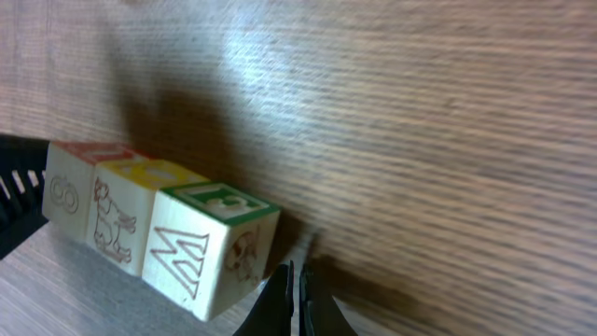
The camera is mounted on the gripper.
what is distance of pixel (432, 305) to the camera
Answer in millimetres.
82 millimetres
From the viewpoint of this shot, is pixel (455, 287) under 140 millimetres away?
yep
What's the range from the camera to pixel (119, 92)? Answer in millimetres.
135 millimetres
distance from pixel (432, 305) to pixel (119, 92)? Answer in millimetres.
147 millimetres
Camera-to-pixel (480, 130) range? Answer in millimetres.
75 millimetres
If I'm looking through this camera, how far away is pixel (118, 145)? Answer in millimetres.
122 millimetres
